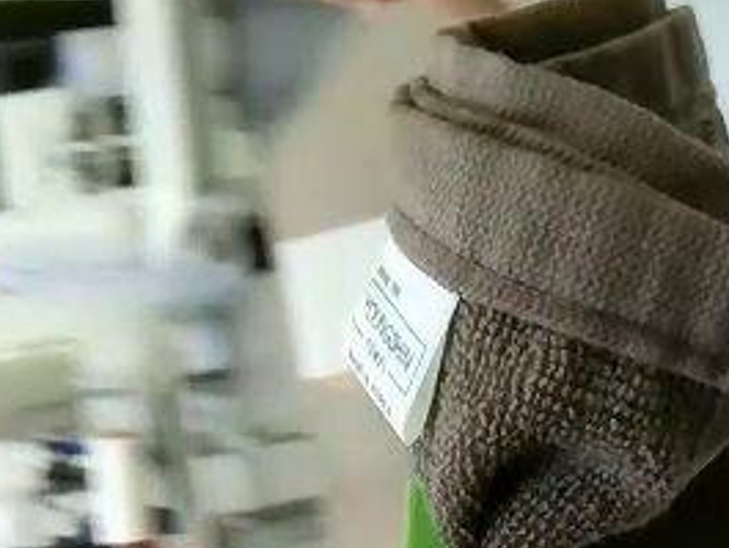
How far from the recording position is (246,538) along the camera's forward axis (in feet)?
8.48

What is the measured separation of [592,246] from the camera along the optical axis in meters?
0.11

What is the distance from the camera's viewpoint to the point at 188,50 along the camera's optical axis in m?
1.97

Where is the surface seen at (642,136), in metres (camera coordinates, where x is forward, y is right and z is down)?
(0.114, 0.032, -0.016)

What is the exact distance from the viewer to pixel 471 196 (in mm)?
114

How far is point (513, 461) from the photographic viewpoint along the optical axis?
0.377 ft

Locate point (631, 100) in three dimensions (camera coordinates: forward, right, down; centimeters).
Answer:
(12.7, 3.5, -2.3)

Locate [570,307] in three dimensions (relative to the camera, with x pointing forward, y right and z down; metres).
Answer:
(0.109, 0.023, 0.004)

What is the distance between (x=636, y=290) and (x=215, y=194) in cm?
188.8

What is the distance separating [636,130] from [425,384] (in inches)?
1.54

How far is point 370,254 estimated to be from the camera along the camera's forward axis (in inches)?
28.95

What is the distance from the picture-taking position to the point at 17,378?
18.010ft

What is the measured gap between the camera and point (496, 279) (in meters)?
0.11

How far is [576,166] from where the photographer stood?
4.34 inches
